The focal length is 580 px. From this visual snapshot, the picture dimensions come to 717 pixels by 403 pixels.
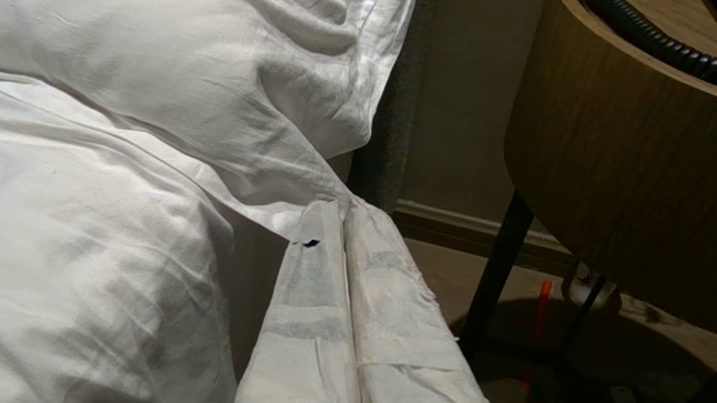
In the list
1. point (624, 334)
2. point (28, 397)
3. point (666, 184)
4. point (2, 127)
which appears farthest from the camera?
point (624, 334)

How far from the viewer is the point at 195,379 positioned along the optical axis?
1.040 feet

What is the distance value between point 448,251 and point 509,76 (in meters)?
0.36

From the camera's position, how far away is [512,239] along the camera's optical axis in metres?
0.74

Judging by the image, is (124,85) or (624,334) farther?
(624,334)

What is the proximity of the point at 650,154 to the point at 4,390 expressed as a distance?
0.39 metres

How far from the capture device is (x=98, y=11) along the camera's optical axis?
322 mm

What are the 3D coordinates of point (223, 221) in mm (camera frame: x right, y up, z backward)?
(-79, -13, -332)

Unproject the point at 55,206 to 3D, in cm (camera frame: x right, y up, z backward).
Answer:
(-15.0, -0.2, -27.0)

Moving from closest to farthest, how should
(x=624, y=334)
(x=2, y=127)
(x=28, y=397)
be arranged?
(x=28, y=397), (x=2, y=127), (x=624, y=334)

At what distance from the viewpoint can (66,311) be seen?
236 millimetres

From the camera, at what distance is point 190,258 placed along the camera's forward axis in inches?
11.86

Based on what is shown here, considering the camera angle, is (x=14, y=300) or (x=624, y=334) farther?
(x=624, y=334)

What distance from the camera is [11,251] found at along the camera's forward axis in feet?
0.81

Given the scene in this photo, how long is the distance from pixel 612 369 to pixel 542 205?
0.55 meters

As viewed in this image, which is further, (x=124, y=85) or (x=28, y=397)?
(x=124, y=85)

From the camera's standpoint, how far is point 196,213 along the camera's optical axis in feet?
1.02

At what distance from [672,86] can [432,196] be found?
2.234 feet

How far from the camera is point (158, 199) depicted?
1.002 feet

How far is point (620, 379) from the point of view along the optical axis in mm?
914

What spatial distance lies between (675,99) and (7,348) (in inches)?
15.25

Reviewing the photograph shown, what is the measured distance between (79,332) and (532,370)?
80.7 cm

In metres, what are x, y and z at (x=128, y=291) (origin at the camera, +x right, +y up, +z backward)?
(-0.111, -0.044, -0.263)
